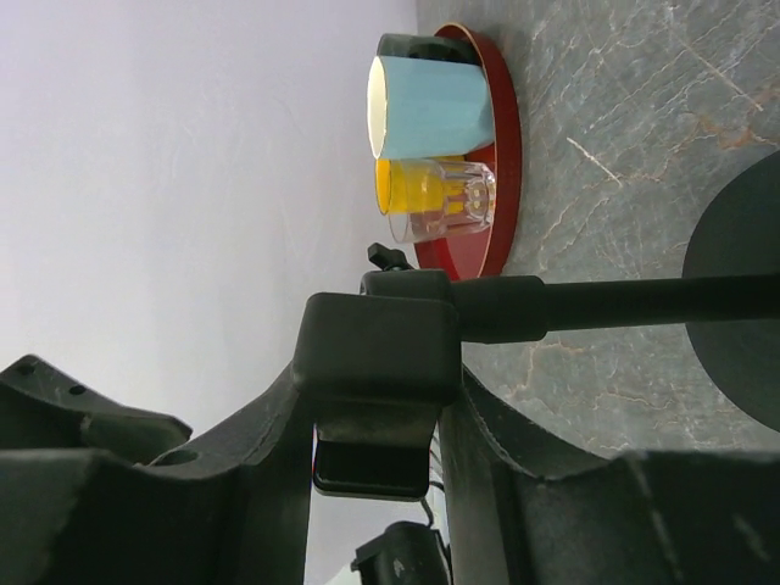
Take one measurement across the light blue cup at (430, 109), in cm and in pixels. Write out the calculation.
True size ≈ 7.5 cm
Edge pixels: (430, 61), (430, 156)
Apparent size = 156 - 61 = 95 px
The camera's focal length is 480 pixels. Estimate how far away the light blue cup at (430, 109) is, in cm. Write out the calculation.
Depth = focal length × true size / apparent size = 480 × 7.5 / 95 = 37.9 cm
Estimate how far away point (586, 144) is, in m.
0.314
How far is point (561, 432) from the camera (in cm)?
37.2
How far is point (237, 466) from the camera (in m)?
0.065
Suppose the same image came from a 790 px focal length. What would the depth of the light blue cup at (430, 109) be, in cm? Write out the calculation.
Depth = focal length × true size / apparent size = 790 × 7.5 / 95 = 62.4 cm
